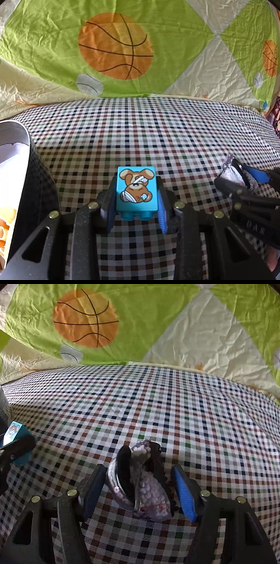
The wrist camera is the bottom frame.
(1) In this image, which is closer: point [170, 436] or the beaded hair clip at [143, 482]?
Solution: The beaded hair clip at [143, 482]
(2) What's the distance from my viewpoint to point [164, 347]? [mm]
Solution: 249 millimeters
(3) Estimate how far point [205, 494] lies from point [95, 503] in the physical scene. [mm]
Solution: 76 millimeters
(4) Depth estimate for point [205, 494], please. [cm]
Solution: 7.0 centimeters
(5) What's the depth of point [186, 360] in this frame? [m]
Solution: 0.265 meters
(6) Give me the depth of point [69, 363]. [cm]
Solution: 29.8 centimeters
